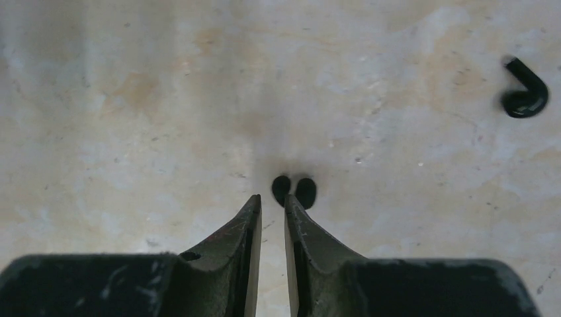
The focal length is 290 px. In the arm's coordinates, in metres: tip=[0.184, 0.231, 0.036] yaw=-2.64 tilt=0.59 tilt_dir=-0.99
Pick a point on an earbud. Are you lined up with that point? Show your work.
Earbud: at (524, 102)
Going straight down, the gripper lands at: (275, 184)
Gap right in the image: about 0.126 m
Gap up in the image: about 0.049 m
Image right, in the arm's axes = (cos(yaw), sin(yaw)) = (cos(-2.64), sin(-2.64)) = (-0.877, -0.481)
Image up, in the arm's axes = (-sin(yaw), cos(yaw)) = (0.481, -0.877)
Move = gap right * image right + gap up * image up = 0.126 * (-0.877, -0.481) + 0.049 * (0.481, -0.877) = (-0.087, -0.104) m
New position = tip + move = (0.184, 0.231) + (-0.087, -0.104) = (0.097, 0.127) m
Distance to move = sqrt((-0.087)^2 + (-0.104)^2) = 0.136 m
Lined up (within 0.02 m)? 0.136 >= 0.02, so no
